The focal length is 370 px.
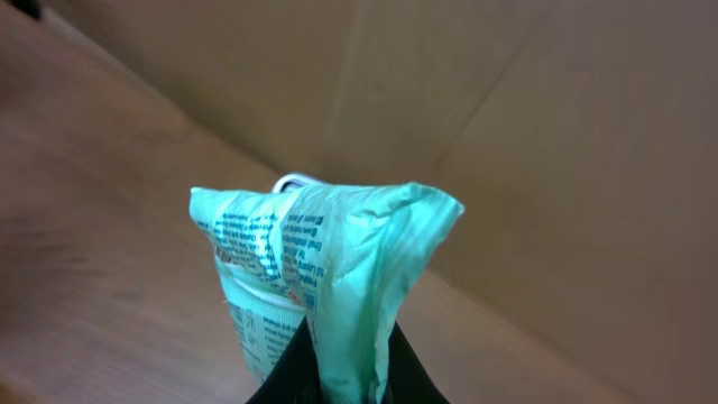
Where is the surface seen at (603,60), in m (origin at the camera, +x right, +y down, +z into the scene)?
(0.176, -0.100, 0.257)

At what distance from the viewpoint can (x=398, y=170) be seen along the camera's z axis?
0.444m

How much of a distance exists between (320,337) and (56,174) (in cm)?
59.0

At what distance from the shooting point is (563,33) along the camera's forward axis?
0.259m

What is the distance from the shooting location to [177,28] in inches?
19.64

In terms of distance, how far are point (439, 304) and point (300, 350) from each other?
47.2cm

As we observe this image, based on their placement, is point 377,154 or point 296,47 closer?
point 296,47

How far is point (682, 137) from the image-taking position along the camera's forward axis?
0.261 meters

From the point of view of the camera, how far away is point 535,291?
0.451 meters

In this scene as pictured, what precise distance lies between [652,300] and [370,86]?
1.197ft

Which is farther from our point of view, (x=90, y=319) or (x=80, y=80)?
(x=80, y=80)

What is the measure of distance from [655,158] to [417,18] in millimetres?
221

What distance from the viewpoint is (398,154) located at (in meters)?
0.428

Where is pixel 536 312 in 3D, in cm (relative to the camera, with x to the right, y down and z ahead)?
(23.8, 14.7, 47.7)

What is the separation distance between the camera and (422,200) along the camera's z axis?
0.079 meters

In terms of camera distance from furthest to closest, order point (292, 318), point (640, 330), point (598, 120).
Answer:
point (640, 330) > point (598, 120) > point (292, 318)

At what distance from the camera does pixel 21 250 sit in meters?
0.437
